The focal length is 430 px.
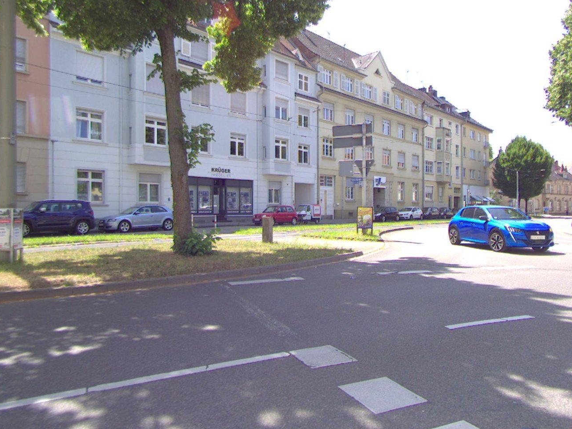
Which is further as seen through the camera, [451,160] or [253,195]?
[451,160]

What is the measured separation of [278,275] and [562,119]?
24993 mm

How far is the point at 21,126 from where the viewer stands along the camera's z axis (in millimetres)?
22874

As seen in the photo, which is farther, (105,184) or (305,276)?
(105,184)

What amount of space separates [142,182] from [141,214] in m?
6.03

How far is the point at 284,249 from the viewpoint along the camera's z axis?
35.3 ft

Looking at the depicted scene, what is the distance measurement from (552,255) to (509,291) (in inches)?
233

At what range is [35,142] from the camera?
23253 millimetres

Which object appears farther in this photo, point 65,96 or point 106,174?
point 106,174

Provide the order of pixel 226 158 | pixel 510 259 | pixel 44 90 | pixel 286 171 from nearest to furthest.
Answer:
pixel 510 259, pixel 44 90, pixel 226 158, pixel 286 171

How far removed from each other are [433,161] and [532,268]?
53516 mm

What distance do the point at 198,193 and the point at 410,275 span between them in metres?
25.0

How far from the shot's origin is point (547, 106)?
2636cm

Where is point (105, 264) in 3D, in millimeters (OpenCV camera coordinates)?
(-3267, 873, 7926)

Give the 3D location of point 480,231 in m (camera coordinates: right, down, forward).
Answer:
(6.51, 0.54, 14.56)

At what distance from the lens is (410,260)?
10.3 meters

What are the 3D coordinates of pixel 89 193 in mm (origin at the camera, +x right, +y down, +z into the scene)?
(-11573, -1215, 25684)

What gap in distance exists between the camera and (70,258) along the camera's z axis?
905cm

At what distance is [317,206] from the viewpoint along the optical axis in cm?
3525

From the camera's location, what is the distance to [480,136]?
74155 mm

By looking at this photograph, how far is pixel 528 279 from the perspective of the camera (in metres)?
8.23

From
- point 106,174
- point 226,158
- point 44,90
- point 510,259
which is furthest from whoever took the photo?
point 226,158

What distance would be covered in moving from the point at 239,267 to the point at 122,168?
20.7 m
